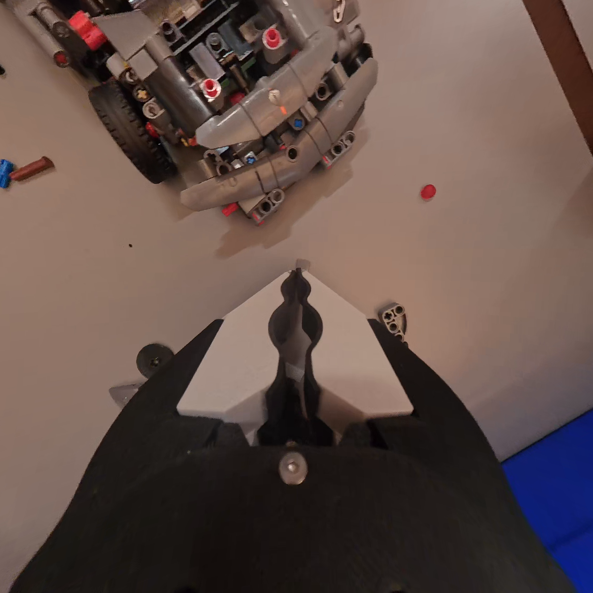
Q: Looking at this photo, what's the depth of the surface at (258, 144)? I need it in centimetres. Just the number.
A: 13.2
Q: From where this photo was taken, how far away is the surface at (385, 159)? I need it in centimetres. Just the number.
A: 15.1
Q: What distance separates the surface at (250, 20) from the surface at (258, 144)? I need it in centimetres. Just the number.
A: 4.6
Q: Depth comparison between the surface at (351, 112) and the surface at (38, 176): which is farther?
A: surface at (38, 176)
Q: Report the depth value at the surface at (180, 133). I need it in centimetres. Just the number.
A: 13.3
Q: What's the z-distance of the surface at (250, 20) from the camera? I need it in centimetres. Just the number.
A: 10.9
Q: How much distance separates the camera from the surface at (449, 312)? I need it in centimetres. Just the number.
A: 16.3
